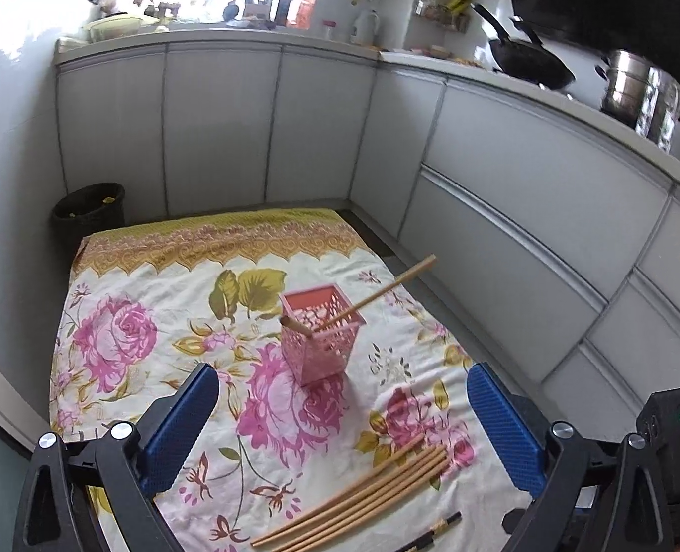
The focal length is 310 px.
From the lens, pixel (305, 223) is about 26.7 in away.
Going straight from pixel (497, 41) to pixel (305, 223) covers 35.0 in.
The range from the camera to pixel (556, 328) is 25.1 in.
The scene depth at pixel (268, 510) is 9.4 in.
Measured from the camera, pixel (521, 257) is 28.0 in away.
